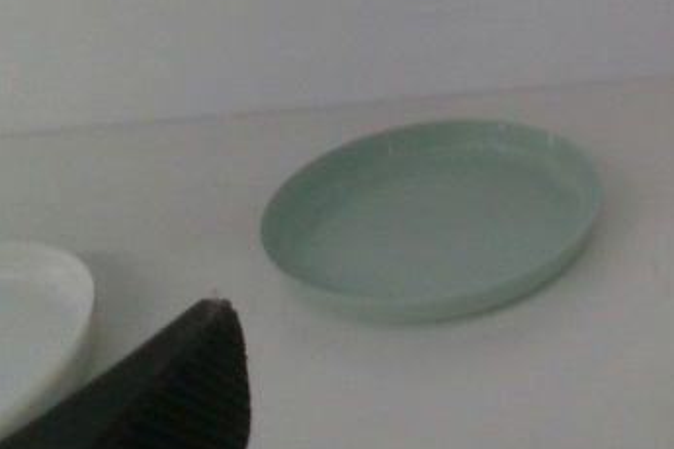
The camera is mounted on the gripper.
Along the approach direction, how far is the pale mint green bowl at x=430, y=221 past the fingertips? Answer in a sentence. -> The remaining forward travel before the fingers are even with the pale mint green bowl at x=430, y=221 is 0.339 metres.
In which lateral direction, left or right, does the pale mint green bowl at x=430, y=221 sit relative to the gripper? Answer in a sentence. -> To line up with the pale mint green bowl at x=430, y=221, the gripper must shift left.
